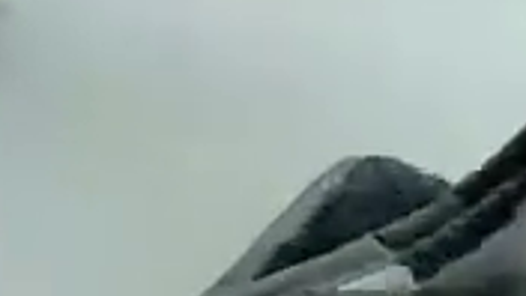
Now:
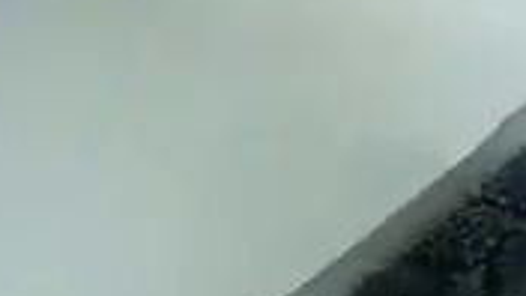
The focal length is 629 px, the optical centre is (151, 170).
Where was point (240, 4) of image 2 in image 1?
[125, 78]
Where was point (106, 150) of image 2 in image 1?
[12, 235]
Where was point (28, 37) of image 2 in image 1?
out of view
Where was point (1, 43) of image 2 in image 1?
out of view
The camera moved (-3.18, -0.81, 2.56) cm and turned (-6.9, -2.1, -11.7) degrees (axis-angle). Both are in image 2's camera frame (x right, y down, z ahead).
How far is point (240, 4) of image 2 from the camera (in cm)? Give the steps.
In image 1: (125, 78)
Lens distortion: too large to triangulate
Depth: about 30.8 cm
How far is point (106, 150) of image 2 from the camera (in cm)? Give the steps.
In image 1: (12, 235)
Lens distortion: small
Corrected for the turn = (12, 235) rotated by (6.9, 2.1, 11.7) degrees = (34, 132)
Shift in x = 34 - 106 = -72 px
Pixels from centre = 34 - 151 = -117 px
Depth = (focal length * move right - pixels from centre * move ahead) / shift = (629 * (-3.18) - (-117) * 2.56) / (-72) = (-2000.22 - (-299.52)) / (-72) = -1700.7 / (-72) = 23.6 cm
